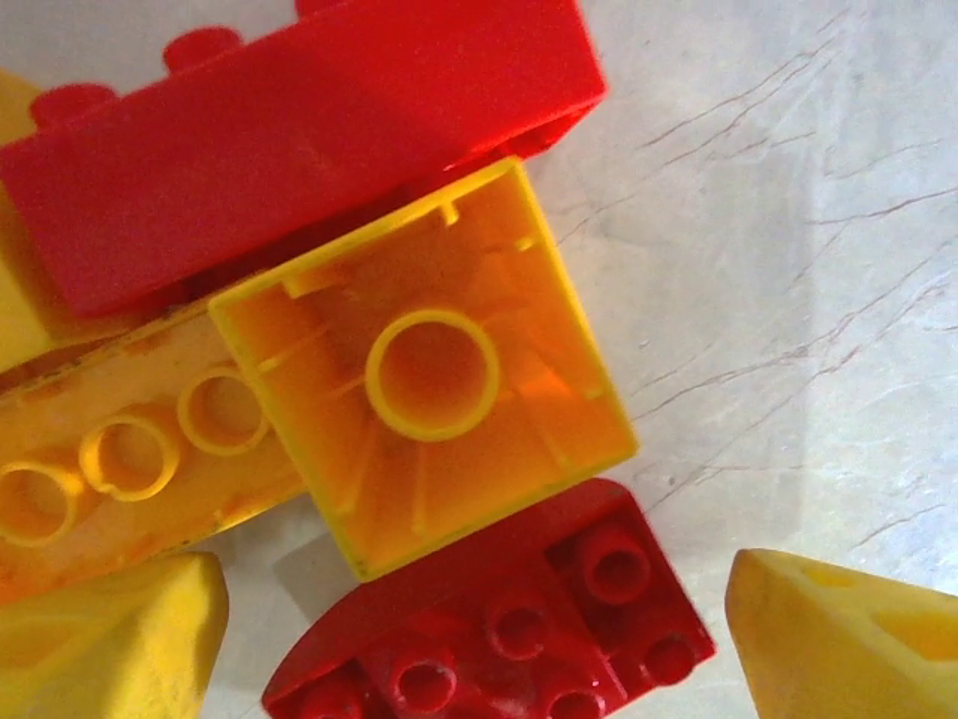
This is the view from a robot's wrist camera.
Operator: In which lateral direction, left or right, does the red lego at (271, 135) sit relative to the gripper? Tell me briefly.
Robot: Left, I think.
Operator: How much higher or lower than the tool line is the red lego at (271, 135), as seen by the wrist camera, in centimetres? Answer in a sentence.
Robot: It's 6.7 centimeters up.
